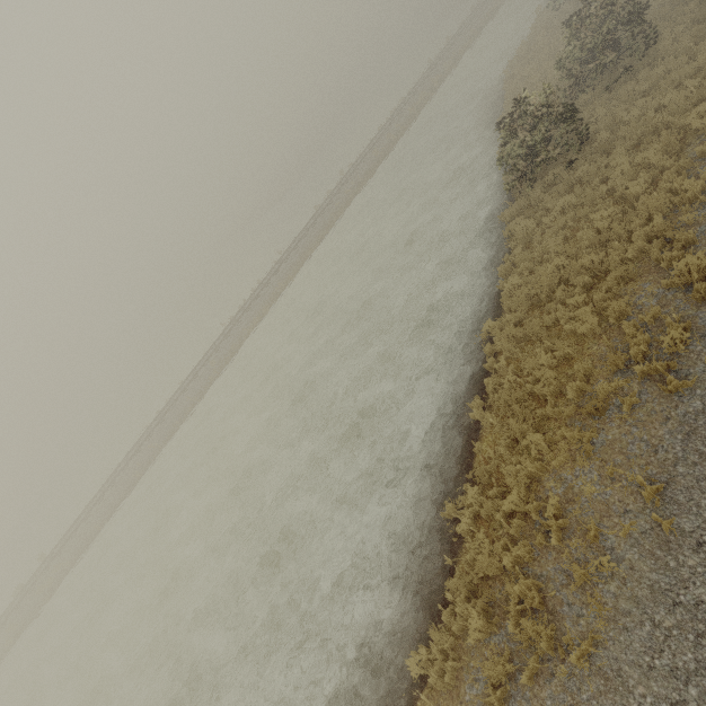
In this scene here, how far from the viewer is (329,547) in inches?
443

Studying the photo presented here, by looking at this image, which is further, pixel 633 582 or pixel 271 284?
pixel 271 284

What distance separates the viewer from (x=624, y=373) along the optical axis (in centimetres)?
801

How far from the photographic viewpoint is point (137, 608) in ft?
56.3

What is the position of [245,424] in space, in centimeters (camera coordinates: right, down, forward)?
(-625, 415, 2084)

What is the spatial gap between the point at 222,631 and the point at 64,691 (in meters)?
12.5

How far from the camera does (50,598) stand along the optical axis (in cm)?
2430

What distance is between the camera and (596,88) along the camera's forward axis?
1515 cm

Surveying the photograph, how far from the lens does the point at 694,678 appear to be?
197 inches

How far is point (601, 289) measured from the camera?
958 centimetres

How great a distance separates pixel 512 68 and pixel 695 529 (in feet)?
95.5

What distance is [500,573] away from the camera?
286 inches

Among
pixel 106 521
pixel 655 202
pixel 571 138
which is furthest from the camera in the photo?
pixel 106 521

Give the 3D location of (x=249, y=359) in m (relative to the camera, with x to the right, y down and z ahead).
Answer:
(-7.71, 0.47, 26.87)

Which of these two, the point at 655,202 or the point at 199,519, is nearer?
the point at 655,202

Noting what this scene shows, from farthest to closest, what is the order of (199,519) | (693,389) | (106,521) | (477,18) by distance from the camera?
(477,18)
(106,521)
(199,519)
(693,389)

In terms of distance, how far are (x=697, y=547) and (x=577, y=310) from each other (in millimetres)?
5883

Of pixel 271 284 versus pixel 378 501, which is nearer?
pixel 378 501

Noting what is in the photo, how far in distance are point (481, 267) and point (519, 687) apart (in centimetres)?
1230

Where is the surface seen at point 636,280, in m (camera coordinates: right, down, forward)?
(7.12, -1.83, 9.13)

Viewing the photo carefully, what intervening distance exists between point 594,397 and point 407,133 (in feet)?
109

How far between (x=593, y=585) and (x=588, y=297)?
7.11 m
